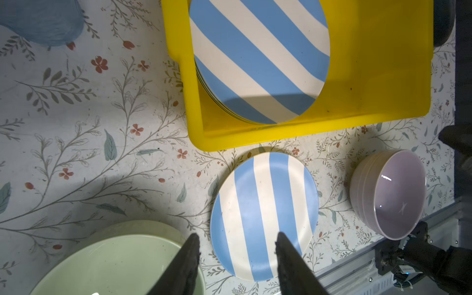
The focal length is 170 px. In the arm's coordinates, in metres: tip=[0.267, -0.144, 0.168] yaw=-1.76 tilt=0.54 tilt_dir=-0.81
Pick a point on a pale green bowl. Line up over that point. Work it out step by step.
Pale green bowl: at (118, 262)
Going straight down, the gripper lands at: (198, 181)
Error right in the image ≈ -0.102 m
Error up in the image ≈ -0.090 m
Image right, in the arm's axes = (cos(yaw), sin(yaw)) = (cos(-1.76), sin(-1.76)) = (-0.188, -0.982)
Image up, in the arm's axes = (-sin(yaw), cos(yaw)) = (0.982, -0.188)
Move = error right × image right + error up × image up = -0.102 × (-0.188, -0.982) + (-0.090) × (0.982, -0.188) = (-0.069, 0.117) m
New position = tip + move = (0.267, -0.144) + (-0.069, 0.117) = (0.198, -0.027) m
Length of the move = √((-0.069)² + 0.117²) = 0.136 m
Lined up before moving (within 0.02 m)? 0.136 ≥ 0.02, so no
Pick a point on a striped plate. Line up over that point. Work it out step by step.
Striped plate: at (266, 202)
Going straight down, the gripper lands at: (198, 181)
Error right in the image ≈ 0.110 m
Error up in the image ≈ -0.040 m
Image right, in the arm's axes = (cos(yaw), sin(yaw)) = (cos(-1.76), sin(-1.76)) = (-0.188, -0.982)
Image up, in the arm's axes = (-sin(yaw), cos(yaw)) = (0.982, -0.188)
Move = error right × image right + error up × image up = 0.110 × (-0.188, -0.982) + (-0.040) × (0.982, -0.188) = (-0.060, -0.101) m
New position = tip + move = (0.267, -0.144) + (-0.060, -0.101) = (0.207, -0.245) m
Length of the move = √((-0.060)² + (-0.101)²) = 0.117 m
Lined up before moving (within 0.02 m)? 0.117 ≥ 0.02, so no
